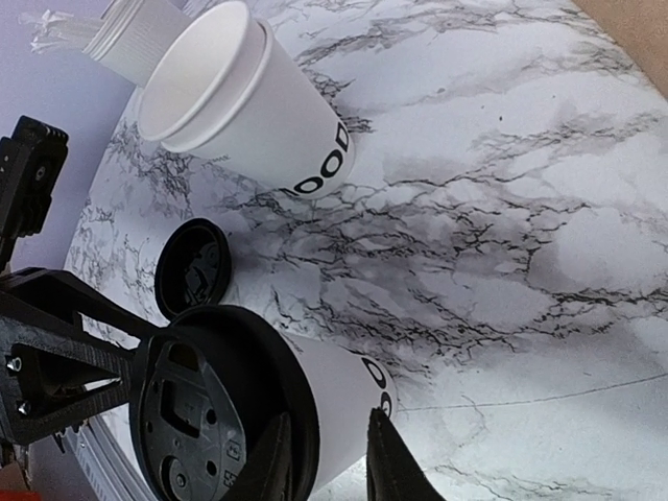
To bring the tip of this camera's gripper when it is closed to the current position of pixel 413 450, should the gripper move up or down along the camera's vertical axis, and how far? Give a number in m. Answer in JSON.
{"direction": "down", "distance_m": 0.060}

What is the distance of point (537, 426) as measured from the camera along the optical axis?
0.468 feet

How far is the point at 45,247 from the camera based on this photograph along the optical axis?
1.773 ft

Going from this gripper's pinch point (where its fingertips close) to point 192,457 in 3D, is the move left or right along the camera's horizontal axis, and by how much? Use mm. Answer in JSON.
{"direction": "left", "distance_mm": 47}

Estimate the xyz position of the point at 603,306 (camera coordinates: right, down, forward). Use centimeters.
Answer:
(13.8, 2.9, 14.0)

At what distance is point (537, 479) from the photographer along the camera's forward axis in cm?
13.3

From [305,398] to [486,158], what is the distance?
6.61 inches

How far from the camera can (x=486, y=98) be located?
0.663ft

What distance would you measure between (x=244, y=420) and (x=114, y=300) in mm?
383

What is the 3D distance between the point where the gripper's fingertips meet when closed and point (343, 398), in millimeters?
35

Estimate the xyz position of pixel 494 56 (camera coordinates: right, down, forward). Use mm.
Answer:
(116, -131, 205)

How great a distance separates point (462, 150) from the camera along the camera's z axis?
0.668ft

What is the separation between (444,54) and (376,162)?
0.324ft

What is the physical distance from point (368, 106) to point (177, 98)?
137 mm

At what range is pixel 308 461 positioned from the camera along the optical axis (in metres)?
0.097

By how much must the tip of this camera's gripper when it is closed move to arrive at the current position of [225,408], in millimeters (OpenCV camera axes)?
(-30, -5, 2)

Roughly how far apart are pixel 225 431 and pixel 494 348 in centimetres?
13.6

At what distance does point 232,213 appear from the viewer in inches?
11.91

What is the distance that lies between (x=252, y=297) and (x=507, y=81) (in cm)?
23.6

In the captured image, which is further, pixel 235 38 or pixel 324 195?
pixel 324 195

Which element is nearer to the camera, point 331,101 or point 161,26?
point 331,101

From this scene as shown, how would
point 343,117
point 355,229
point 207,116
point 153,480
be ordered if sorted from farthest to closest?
point 343,117 → point 355,229 → point 207,116 → point 153,480

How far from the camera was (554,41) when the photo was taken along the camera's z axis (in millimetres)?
182

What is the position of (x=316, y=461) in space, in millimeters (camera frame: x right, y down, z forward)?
(-3, 68, 100)

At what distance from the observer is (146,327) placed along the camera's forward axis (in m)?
0.166

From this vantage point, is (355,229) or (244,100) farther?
(355,229)

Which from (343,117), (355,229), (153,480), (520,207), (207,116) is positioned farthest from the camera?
(343,117)
